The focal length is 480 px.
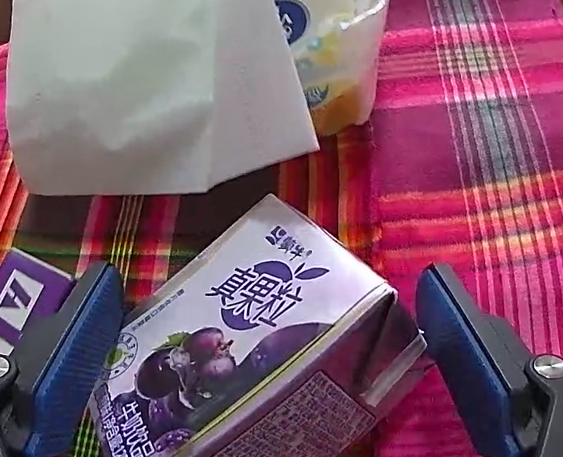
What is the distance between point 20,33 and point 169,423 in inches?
5.78

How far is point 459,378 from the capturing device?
0.302 ft

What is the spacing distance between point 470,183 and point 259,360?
0.305 feet

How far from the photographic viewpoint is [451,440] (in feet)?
0.37

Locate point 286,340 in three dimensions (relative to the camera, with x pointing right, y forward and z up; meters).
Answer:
(0.001, 0.094, -0.022)

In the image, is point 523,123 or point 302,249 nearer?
point 302,249

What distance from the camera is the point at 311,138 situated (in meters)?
0.10

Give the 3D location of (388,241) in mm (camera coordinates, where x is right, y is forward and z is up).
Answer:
(32, 144, -4)

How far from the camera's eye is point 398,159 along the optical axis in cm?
15.6

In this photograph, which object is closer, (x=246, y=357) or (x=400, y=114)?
(x=246, y=357)

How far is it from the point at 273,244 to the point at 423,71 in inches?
4.09

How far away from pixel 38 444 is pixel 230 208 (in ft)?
0.35

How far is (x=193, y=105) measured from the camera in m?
0.14

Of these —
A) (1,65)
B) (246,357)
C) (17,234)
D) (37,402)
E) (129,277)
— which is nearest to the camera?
(37,402)

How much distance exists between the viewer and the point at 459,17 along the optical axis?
18.0cm

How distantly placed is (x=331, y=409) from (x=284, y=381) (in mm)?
19

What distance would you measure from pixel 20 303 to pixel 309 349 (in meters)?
0.10

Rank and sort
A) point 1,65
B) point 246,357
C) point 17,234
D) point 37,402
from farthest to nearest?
1. point 1,65
2. point 17,234
3. point 246,357
4. point 37,402

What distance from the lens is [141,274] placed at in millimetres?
160

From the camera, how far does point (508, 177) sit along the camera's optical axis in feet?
0.47

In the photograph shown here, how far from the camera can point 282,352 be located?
0.09m

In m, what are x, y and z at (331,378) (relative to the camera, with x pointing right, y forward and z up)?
(0.010, 0.095, -0.031)

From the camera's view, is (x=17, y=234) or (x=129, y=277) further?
(x=17, y=234)
